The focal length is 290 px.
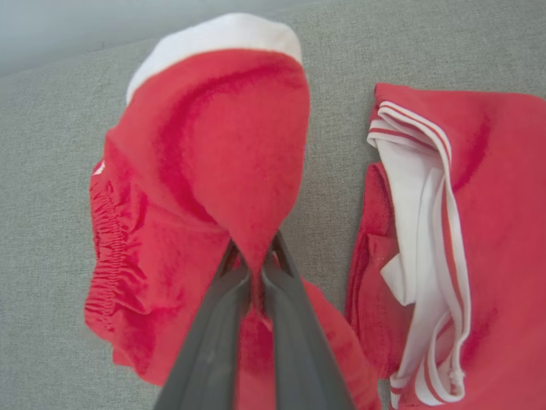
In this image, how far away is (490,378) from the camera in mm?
141

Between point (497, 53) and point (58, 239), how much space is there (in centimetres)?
34.2

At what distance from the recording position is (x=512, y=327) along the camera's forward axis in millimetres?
141

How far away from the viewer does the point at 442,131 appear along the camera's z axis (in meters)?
0.159

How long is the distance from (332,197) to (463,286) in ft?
0.273

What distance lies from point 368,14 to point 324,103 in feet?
0.279

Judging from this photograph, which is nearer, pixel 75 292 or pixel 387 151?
pixel 387 151

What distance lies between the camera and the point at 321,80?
206 mm

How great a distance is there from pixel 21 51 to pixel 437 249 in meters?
0.593

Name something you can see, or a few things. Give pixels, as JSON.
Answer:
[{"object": "shorts", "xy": [226, 163]}]

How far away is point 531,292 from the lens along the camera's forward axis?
5.60 inches

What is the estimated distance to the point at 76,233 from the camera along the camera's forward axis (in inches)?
8.06

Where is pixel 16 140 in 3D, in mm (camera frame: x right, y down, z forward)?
(-227, -57, 239)

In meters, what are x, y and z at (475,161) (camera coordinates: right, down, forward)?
(0.113, -0.024, 0.160)

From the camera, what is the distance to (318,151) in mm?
192

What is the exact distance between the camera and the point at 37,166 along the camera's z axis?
0.741 feet

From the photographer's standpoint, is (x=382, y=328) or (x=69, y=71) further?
(x=69, y=71)

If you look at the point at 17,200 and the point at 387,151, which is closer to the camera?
the point at 387,151
